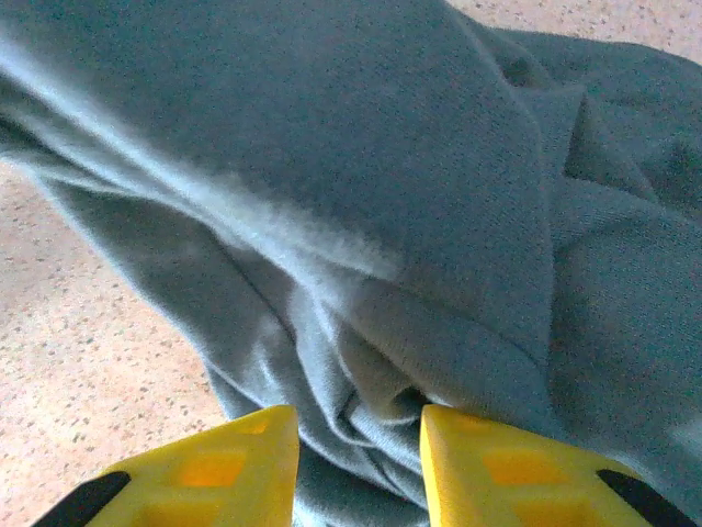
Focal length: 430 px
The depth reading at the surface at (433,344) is 81 mm.
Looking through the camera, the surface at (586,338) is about 114 mm away.
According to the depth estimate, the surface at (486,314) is 83 mm from the camera.
